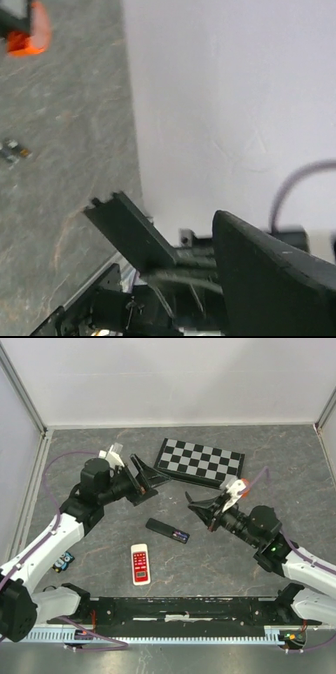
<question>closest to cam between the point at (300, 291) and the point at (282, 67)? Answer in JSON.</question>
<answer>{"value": "point at (300, 291)"}</answer>
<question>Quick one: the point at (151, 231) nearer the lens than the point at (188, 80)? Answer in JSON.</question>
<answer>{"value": true}</answer>
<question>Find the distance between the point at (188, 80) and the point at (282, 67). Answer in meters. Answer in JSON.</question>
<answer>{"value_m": 0.173}</answer>
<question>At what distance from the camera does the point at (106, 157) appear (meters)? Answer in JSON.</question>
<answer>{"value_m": 0.669}</answer>
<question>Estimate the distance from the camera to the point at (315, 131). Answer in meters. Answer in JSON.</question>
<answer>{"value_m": 0.741}</answer>
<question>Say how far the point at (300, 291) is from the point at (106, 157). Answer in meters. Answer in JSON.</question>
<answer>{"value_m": 0.600}</answer>
